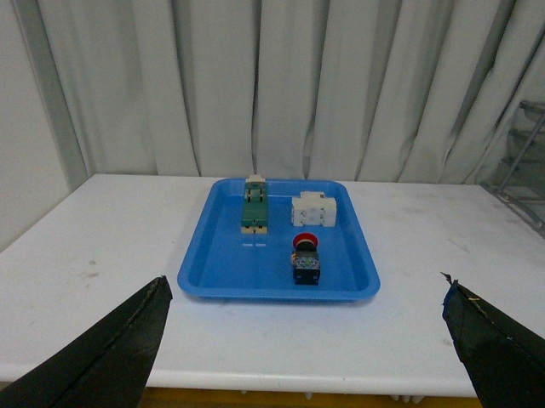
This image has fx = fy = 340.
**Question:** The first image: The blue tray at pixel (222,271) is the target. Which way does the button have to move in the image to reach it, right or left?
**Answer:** Left

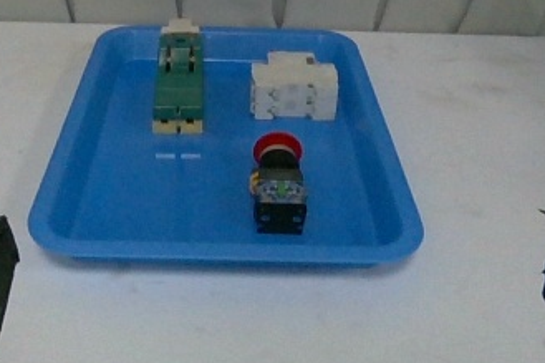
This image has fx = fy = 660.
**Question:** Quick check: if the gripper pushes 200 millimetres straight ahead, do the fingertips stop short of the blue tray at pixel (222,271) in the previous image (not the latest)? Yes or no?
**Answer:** Yes

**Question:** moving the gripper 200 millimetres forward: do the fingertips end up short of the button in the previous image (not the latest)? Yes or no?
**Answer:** Yes

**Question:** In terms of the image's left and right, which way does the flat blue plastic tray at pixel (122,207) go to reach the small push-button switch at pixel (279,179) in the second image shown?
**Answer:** Right

